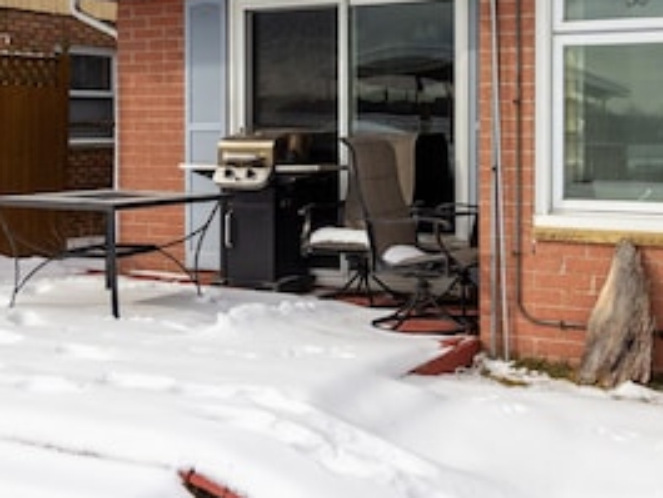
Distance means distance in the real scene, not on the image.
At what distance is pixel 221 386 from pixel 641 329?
2.17m

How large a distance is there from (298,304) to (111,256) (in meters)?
1.31

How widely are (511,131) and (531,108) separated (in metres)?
0.16

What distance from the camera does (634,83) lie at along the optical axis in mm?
6065

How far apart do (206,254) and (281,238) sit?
1389 mm

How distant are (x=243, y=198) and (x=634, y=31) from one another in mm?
2917

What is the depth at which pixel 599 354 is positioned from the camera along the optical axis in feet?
19.4

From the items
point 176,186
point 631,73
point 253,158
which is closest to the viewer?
point 631,73

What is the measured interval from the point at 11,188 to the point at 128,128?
2038 millimetres

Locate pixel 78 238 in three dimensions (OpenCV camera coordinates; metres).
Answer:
(-2.64, -0.11, 12.16)

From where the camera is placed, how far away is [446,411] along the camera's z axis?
208 inches

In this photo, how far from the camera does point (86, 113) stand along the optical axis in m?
12.9

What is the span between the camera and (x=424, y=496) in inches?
166

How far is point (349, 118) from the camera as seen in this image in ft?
27.3

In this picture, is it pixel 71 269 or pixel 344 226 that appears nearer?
pixel 344 226

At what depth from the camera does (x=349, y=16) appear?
8.21m

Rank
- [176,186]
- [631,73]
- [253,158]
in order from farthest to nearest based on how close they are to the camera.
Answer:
[176,186] → [253,158] → [631,73]

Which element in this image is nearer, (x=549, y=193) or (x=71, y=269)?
(x=549, y=193)

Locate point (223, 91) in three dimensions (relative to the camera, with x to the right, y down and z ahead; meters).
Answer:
(-0.81, -1.19, 8.79)

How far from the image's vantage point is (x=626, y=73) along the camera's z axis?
6077 mm

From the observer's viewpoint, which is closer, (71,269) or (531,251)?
(531,251)

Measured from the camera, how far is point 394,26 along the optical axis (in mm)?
8086

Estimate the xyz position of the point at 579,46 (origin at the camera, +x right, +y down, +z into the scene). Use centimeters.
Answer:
(130, -107, 616)
